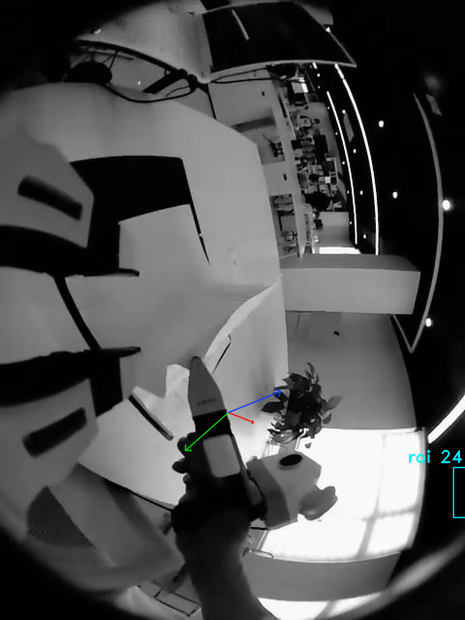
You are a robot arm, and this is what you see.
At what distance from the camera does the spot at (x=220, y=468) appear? 0.12 metres
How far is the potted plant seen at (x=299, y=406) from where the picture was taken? 0.81 metres
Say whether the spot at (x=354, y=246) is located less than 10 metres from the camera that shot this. Yes
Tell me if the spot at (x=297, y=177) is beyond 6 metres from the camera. No
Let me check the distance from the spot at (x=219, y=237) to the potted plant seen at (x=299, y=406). 0.76 metres
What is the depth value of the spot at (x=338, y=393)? 2.43 metres
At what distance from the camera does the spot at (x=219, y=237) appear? 0.50 metres
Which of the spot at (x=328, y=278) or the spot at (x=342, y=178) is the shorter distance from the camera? The spot at (x=328, y=278)
